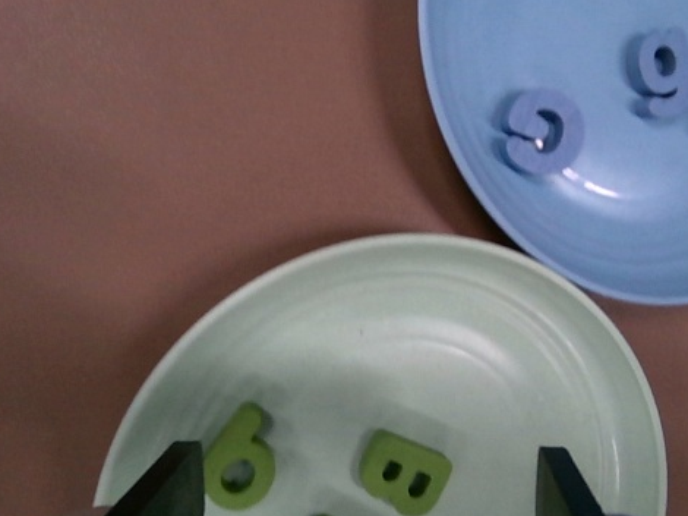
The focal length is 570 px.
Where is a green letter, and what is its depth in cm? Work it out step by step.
Pixel: (404, 472)
Opposite edges: (363, 454), (441, 493)
Apparent span = sqrt((441 - 363)**2 + (493 - 454)**2) = 87 px
Actual span ~ 3.2 cm
Depth = focal length * actual span / apparent span = 570 * 3.2 / 87 = 21.0 cm
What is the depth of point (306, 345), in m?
0.198
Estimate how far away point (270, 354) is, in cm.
19.4
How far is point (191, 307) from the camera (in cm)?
19.1
